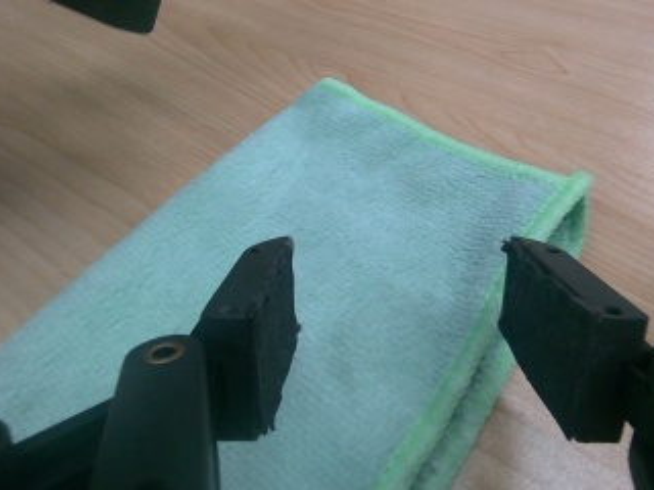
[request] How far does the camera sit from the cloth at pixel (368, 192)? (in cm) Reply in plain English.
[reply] The cloth at pixel (368, 192) lies at roughly 15.6 cm from the camera.
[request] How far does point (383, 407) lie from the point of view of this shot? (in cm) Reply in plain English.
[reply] The camera sees point (383, 407) at a depth of 11.0 cm.
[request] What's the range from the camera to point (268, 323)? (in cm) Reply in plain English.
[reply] Point (268, 323) lies at roughly 7.7 cm from the camera.
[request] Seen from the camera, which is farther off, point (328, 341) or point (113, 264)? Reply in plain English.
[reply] As for point (328, 341) and point (113, 264), the farther away is point (113, 264).
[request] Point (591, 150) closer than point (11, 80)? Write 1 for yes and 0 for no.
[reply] 1
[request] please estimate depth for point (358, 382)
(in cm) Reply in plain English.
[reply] The distance between the camera and point (358, 382) comes out to 11.5 cm.
